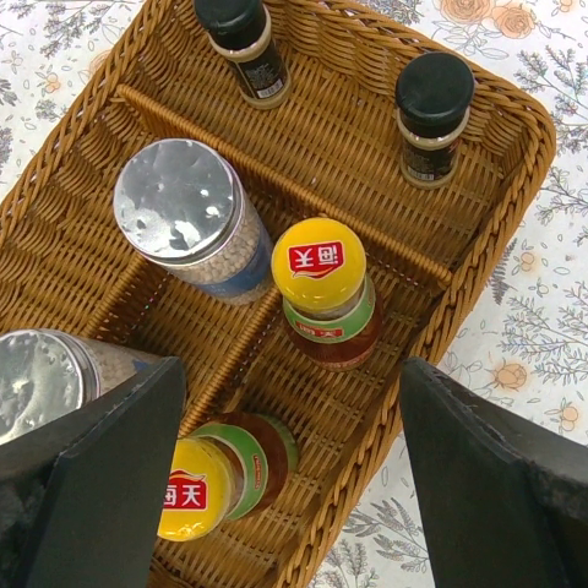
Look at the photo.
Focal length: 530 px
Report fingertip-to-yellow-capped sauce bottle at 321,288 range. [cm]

4.1 cm

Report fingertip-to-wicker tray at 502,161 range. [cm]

28.9 cm

